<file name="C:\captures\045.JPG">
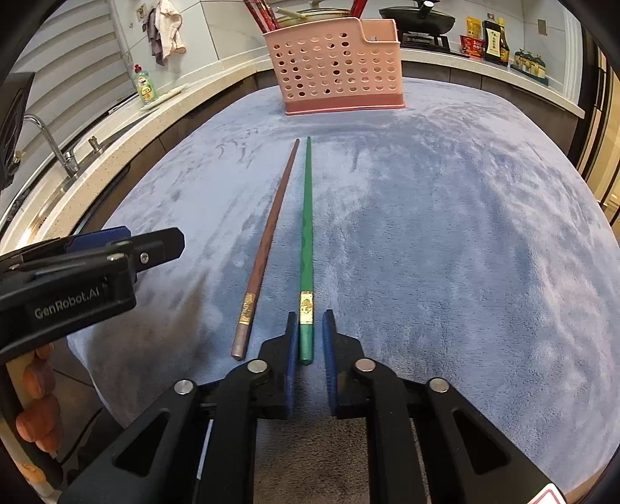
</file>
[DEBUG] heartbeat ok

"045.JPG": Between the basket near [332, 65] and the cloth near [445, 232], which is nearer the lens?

cloth

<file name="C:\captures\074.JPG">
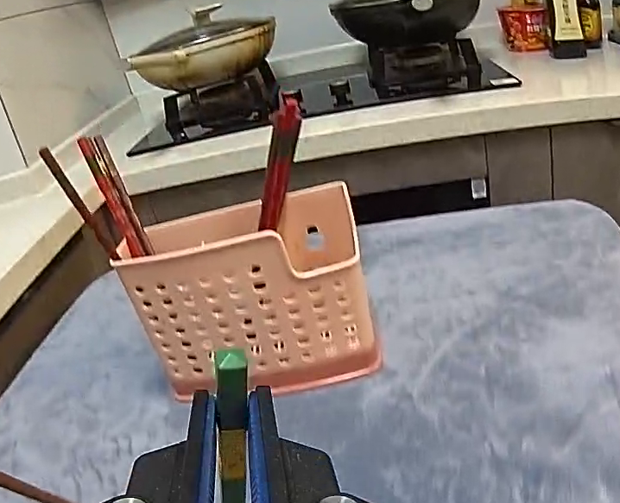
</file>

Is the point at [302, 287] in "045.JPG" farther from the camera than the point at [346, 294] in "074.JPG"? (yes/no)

no

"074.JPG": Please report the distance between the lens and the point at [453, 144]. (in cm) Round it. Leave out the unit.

85

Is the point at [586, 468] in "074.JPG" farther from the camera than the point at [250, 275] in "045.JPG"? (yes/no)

yes

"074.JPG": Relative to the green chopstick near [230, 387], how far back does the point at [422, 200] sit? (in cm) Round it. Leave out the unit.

80

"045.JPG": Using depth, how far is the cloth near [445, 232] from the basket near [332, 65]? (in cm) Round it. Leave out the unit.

28

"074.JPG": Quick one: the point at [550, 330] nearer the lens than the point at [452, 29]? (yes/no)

yes

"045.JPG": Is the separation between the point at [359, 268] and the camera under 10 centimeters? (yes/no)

no

